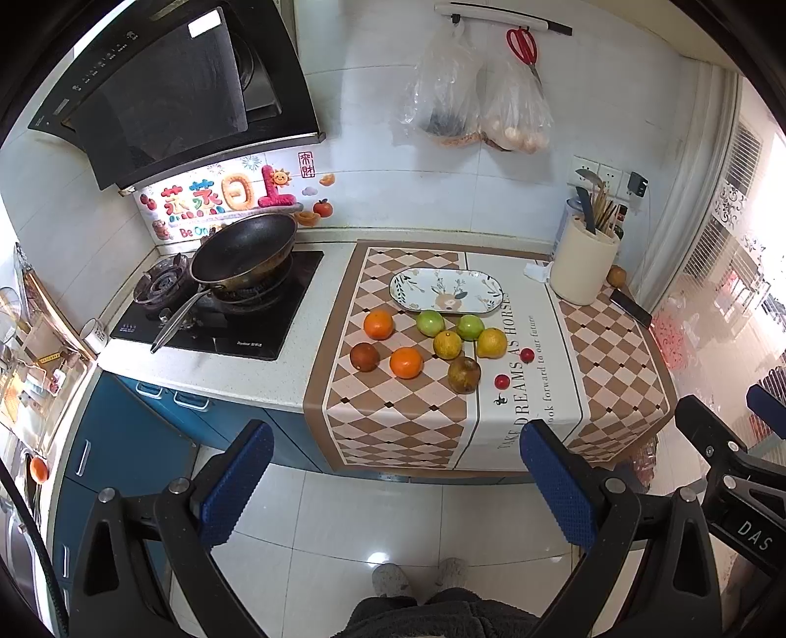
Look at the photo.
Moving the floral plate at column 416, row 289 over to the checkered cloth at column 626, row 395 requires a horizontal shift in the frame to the right.
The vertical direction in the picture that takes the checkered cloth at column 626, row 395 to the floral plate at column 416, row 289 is up.
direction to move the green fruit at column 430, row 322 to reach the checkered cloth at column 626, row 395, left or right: right
